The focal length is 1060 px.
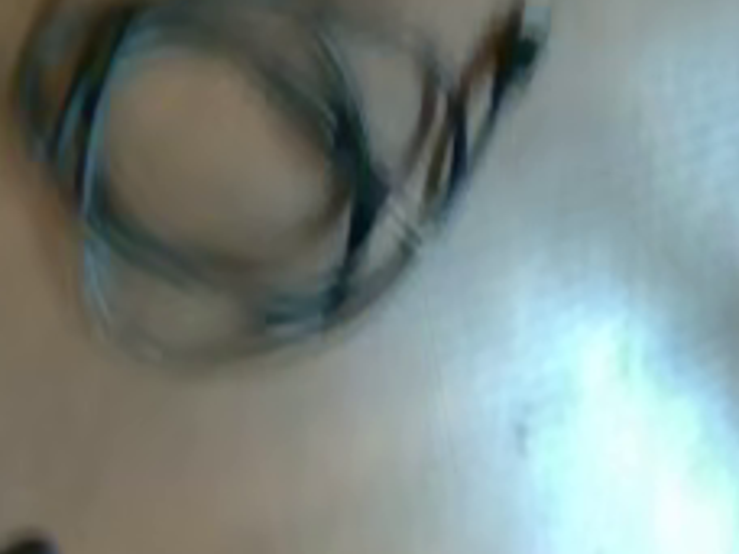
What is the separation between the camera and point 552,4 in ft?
0.866

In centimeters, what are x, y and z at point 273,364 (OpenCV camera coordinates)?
(-2.3, 2.1, 26.3)

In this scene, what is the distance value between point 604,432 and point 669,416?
0.076 ft

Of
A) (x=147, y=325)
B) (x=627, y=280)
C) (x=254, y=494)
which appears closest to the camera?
(x=147, y=325)

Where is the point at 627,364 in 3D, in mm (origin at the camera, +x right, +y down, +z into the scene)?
(76, 25, 306)

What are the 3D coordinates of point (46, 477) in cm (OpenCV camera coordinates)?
(-7.4, 4.6, 24.9)

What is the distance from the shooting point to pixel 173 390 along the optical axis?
255 millimetres

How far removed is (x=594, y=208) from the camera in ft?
0.938

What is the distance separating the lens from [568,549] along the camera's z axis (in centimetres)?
31.7

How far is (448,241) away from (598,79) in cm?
5.9

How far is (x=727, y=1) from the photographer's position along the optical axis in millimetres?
283

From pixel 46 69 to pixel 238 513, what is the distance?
119 millimetres

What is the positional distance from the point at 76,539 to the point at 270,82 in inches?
4.62

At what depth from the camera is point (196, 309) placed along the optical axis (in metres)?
0.251

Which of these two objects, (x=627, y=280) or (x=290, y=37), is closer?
(x=290, y=37)

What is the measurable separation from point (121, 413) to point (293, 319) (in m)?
0.046

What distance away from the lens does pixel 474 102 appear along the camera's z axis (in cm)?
26.3

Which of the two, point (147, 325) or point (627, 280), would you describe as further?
point (627, 280)

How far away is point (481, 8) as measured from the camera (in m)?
0.257

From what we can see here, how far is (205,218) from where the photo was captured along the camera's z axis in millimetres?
246

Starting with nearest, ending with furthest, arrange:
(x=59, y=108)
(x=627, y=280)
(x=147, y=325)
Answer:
(x=59, y=108)
(x=147, y=325)
(x=627, y=280)

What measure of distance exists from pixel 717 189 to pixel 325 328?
124mm
